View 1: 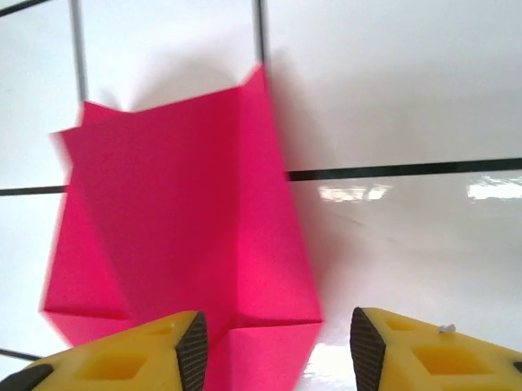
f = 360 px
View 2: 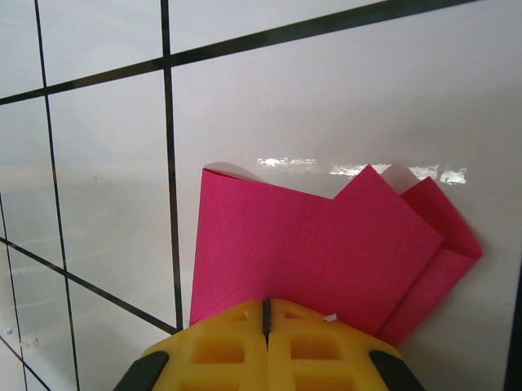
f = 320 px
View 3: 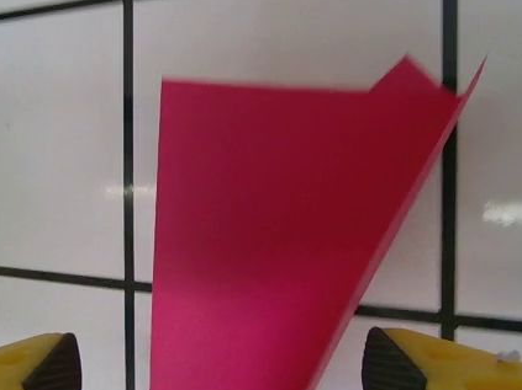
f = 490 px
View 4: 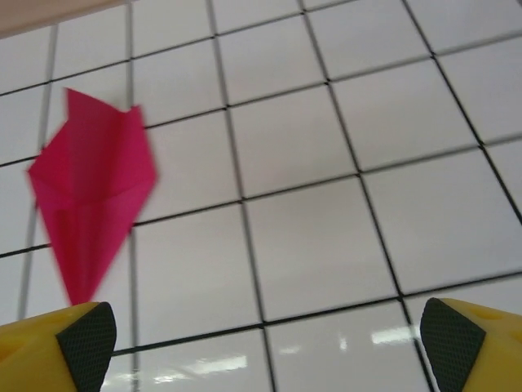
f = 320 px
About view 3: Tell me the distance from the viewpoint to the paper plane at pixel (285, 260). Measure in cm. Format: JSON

{"result_cm": 13.3}

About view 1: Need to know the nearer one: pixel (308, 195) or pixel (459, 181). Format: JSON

{"result": "pixel (459, 181)"}

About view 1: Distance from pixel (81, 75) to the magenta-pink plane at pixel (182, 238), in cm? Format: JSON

{"result_cm": 10.8}

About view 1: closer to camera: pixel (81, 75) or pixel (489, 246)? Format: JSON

{"result": "pixel (489, 246)"}

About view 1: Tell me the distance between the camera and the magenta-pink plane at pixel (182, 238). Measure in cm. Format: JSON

{"result_cm": 13.4}

